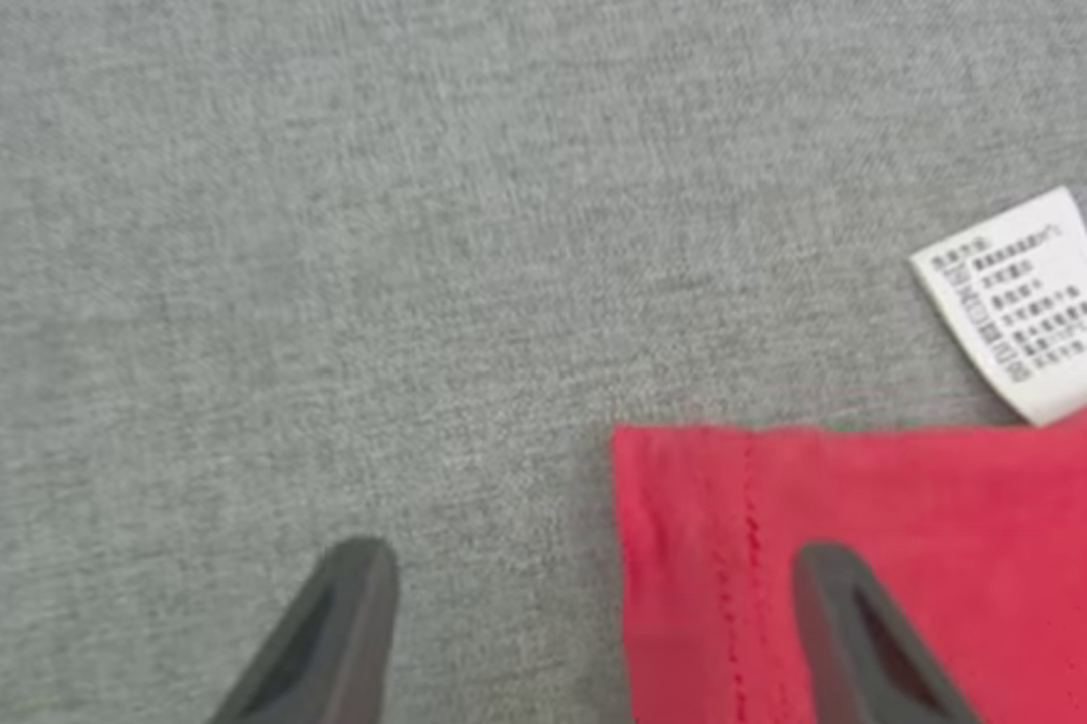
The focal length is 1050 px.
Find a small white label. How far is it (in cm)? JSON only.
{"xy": [1017, 280], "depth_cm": 14.1}
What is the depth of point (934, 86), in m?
0.145
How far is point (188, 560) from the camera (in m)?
0.126
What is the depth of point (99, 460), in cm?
12.7
